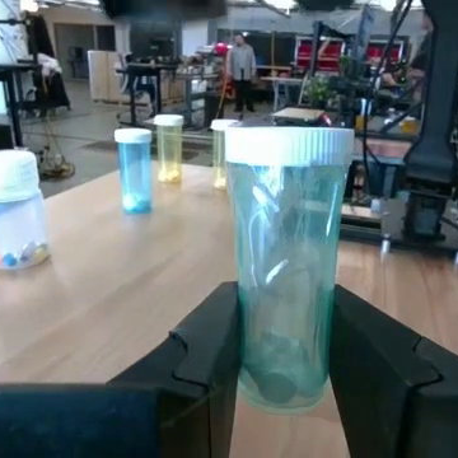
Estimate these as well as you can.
Measured horizontally, which is nearer the left border of the photo: the light blue bottle at (x=134, y=139) or the white cap at (x=291, y=146)? The light blue bottle
If this photo were placed immediately to the left of another photo, would the light blue bottle at (x=134, y=139) be closer to the join than to this photo's outer edge? No
Were both items moved onto the same ray from the camera without changing their distances, which would be the occluded one, the light blue bottle at (x=134, y=139) or the white cap at (x=291, y=146)? The light blue bottle
